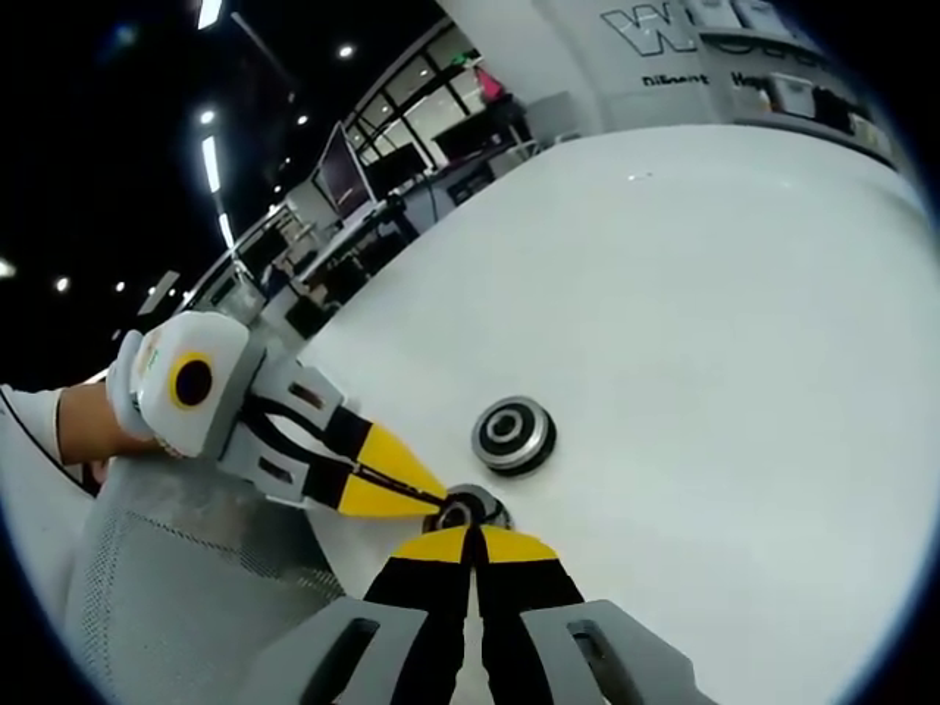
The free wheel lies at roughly 148 millimeters from the camera.
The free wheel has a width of 40 millimeters.
